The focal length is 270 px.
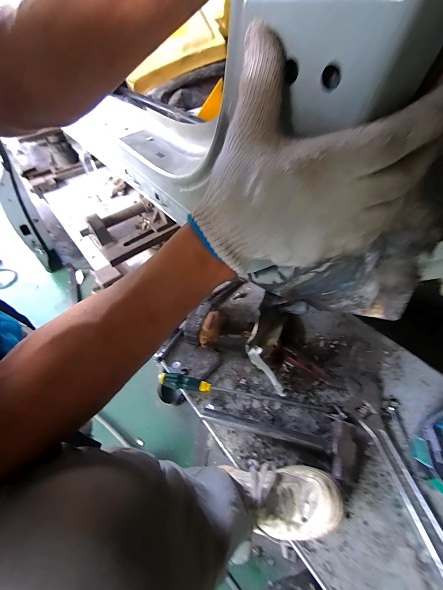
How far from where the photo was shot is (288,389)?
0.64 m

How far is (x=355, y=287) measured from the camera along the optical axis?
1.087 ft

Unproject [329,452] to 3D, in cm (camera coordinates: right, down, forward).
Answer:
(21.7, 31.6, 53.6)

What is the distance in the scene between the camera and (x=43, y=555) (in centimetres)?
13.7

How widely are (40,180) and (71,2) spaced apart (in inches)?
61.01

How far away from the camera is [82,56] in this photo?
0.24 meters

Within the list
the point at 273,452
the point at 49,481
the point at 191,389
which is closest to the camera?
the point at 49,481

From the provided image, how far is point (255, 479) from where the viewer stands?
0.48 meters

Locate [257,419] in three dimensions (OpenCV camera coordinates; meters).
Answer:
(0.081, 0.284, 0.608)

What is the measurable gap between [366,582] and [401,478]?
18.0 centimetres

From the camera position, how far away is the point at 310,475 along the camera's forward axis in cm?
47.1

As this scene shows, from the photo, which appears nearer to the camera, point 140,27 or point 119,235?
point 140,27

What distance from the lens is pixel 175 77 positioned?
2.455ft

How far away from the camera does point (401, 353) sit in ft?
2.26

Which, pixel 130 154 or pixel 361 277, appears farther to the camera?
pixel 130 154

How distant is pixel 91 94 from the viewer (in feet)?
0.87

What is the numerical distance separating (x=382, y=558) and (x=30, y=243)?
2.06 metres

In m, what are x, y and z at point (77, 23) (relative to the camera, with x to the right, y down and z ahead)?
(-0.124, -0.234, 0.230)

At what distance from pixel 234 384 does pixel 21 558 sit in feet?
1.81

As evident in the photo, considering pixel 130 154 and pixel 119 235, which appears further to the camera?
pixel 119 235

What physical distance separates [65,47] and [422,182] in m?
0.34

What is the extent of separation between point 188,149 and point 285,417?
22.73 inches

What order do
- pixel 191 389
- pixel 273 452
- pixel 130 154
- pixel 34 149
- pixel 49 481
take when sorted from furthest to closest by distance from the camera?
1. pixel 34 149
2. pixel 191 389
3. pixel 273 452
4. pixel 130 154
5. pixel 49 481
